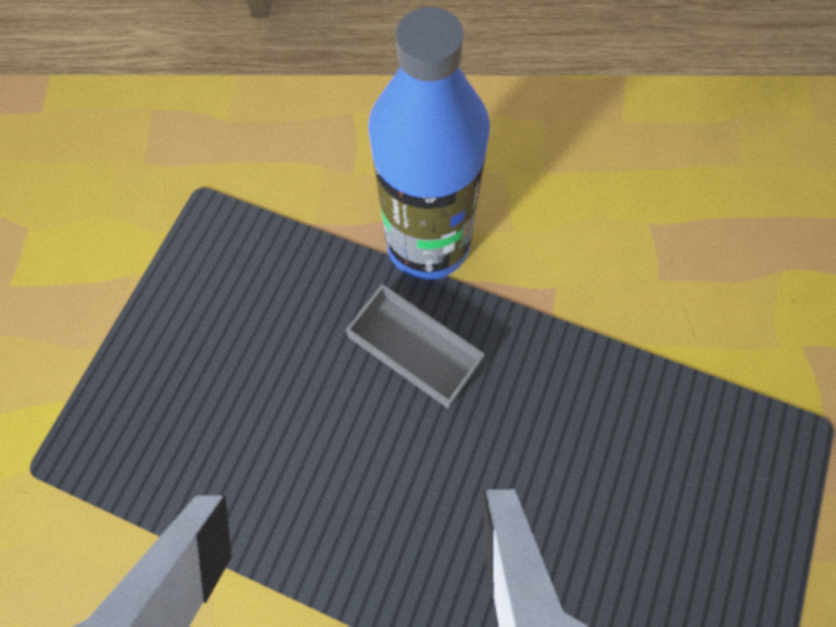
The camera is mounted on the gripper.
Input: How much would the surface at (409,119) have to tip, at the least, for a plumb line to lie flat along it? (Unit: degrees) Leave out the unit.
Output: 26
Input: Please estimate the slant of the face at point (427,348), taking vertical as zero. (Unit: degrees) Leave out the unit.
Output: 90
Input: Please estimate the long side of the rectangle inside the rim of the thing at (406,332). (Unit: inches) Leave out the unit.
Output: 3.4
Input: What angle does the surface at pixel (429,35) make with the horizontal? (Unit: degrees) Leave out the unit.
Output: 0
